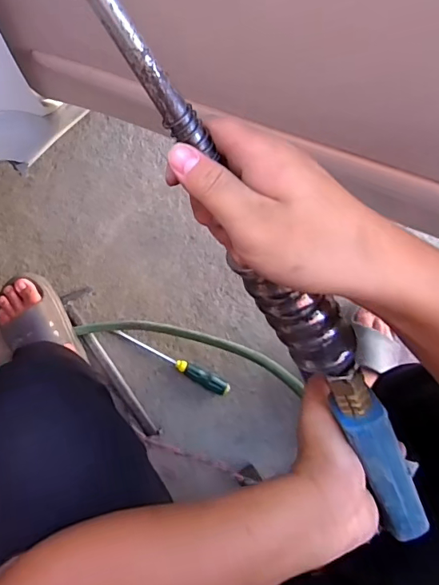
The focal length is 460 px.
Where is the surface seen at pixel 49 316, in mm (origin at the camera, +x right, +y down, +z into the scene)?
(-304, 33, 782)

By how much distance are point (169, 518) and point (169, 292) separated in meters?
0.590

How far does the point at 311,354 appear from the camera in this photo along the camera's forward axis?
341mm

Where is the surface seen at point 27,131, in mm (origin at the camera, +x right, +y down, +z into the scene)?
(-250, -211, 528)

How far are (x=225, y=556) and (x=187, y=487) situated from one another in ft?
1.820

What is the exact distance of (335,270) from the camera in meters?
0.240

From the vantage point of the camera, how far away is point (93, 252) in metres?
0.897

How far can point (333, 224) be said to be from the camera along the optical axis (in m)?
0.238

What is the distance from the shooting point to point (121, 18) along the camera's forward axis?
0.204m

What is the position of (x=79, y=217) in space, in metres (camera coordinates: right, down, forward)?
(-0.294, -0.161, 0.894)

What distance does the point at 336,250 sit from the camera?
23.9cm

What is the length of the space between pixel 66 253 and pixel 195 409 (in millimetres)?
386

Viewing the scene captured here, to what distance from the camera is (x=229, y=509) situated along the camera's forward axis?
1.270 feet

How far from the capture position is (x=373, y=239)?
0.242 m

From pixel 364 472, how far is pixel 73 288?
62.1cm

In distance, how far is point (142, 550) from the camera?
37.1 cm
